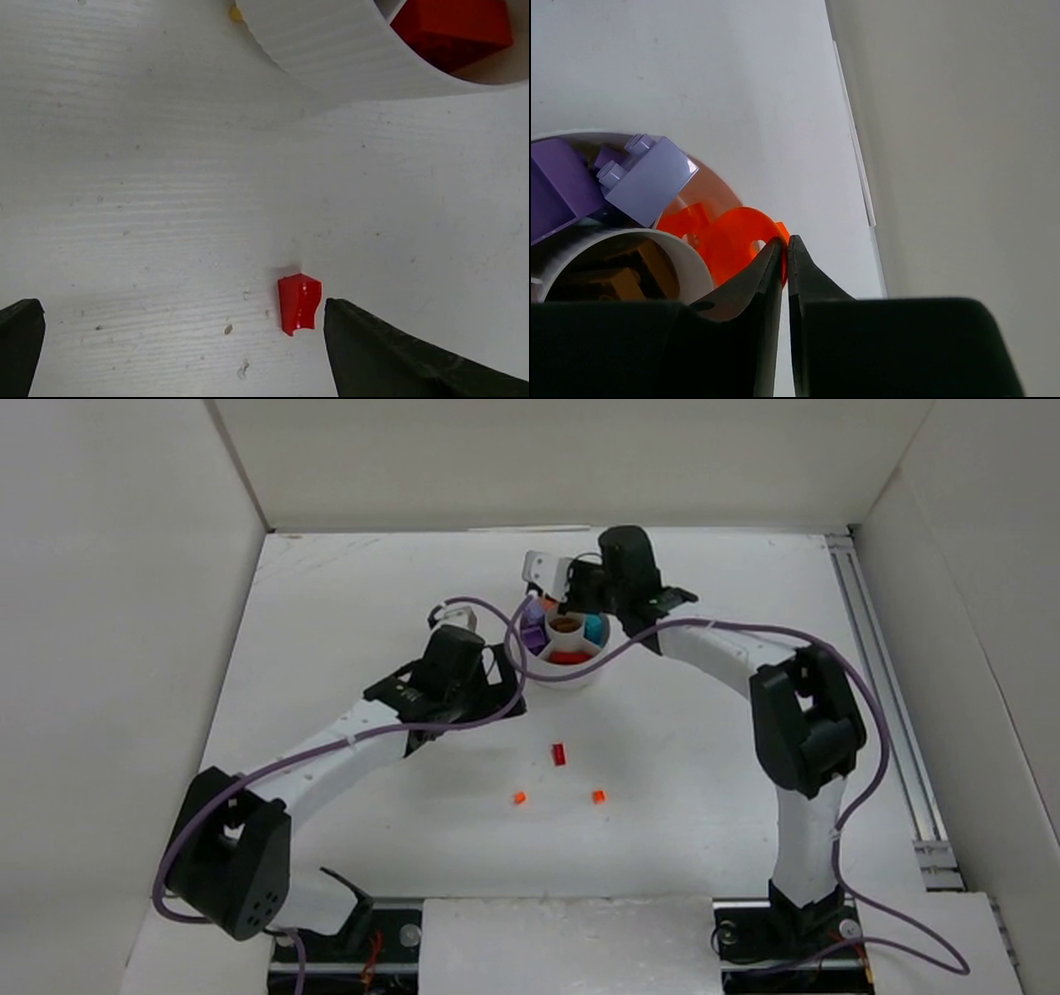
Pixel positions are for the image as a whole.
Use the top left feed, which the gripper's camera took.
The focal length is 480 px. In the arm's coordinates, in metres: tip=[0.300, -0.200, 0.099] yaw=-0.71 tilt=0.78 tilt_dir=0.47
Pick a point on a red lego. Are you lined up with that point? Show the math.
Red lego: at (299, 304)
Spot straight below the gripper: (122, 261)
Error right in the image ~ 0.091 m
Error up in the image ~ -0.028 m
Image right, in the arm's axes = (cos(yaw), sin(yaw)) = (cos(-0.71), sin(-0.71)) = (0.758, -0.652)
Image up, in the arm's axes = (-sin(yaw), cos(yaw)) = (0.652, 0.758)
Move = error right * image right + error up * image up = 0.091 * (0.758, -0.652) + (-0.028) * (0.652, 0.758) = (0.051, -0.081) m
New position = tip + move = (0.300, -0.200) + (0.051, -0.081) = (0.351, -0.281) m
Length of the move = sqrt(0.051**2 + (-0.081)**2) = 0.096 m
Lined up (within 0.02 m)? 0.096 >= 0.02, so no
